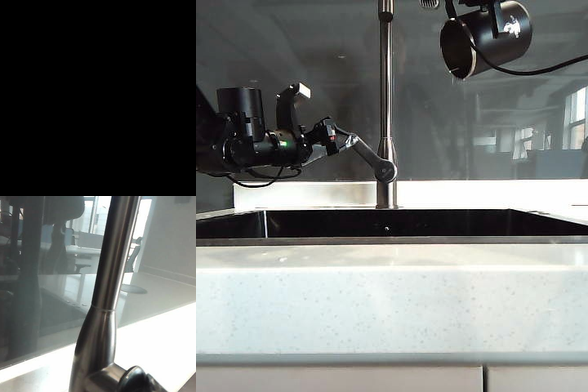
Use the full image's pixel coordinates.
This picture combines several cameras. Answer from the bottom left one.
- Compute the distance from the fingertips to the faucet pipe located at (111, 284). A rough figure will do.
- Measured from the fingertips, the faucet pipe located at (111, 284) is 0.10 metres away.
